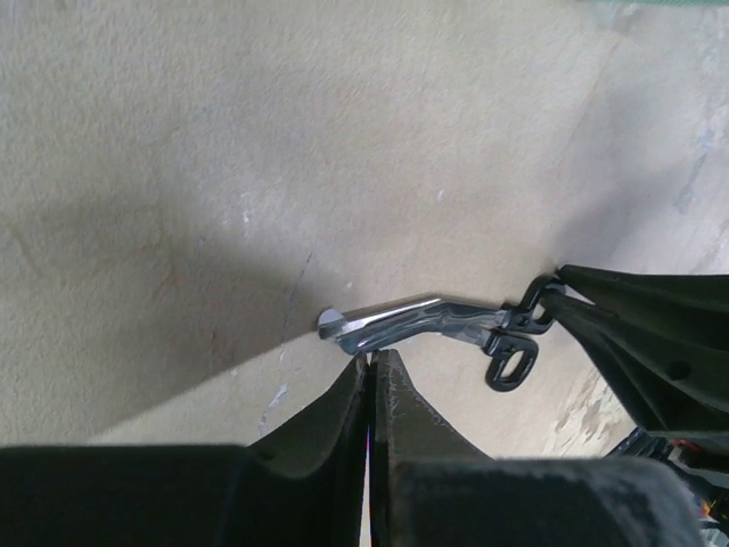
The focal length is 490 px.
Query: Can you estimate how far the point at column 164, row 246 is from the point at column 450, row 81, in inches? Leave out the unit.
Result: 3.9
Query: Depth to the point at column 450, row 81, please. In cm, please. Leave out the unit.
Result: 15.4
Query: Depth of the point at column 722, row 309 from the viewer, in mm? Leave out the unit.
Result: 172
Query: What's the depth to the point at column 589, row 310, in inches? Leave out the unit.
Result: 8.2
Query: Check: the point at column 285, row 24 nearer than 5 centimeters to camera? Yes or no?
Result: no
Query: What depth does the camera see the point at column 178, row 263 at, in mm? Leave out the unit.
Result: 127
